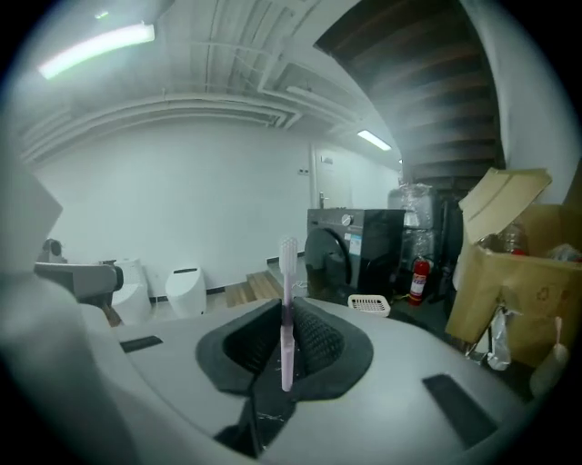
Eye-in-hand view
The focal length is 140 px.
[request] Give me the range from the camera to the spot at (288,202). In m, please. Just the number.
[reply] 2.15
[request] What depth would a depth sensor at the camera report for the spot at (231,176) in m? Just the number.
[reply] 1.71
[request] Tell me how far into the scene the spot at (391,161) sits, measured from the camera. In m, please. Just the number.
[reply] 3.54
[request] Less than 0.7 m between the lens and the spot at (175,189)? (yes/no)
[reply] No
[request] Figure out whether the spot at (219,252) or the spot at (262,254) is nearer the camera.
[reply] spot at (219,252)
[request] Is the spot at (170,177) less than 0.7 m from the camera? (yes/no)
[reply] No
